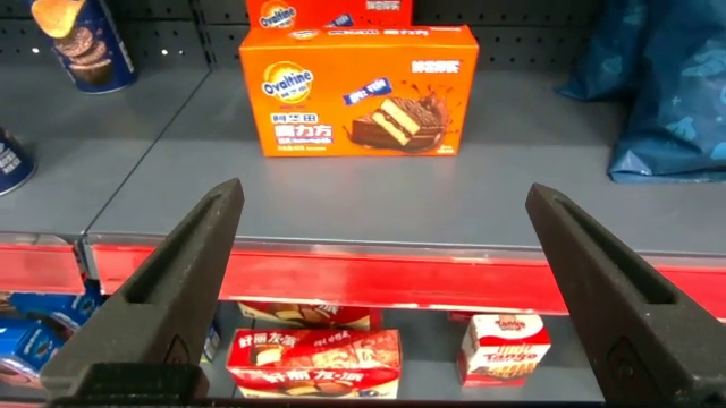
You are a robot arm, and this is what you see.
At its longest, the orange box at (359, 91) measures roughly 6.5 inches.
The real width of the orange box at (359, 91) is roughly 3.9 inches.
In this image, the depth of the can at (74, 22) is roughly 14.5 inches.
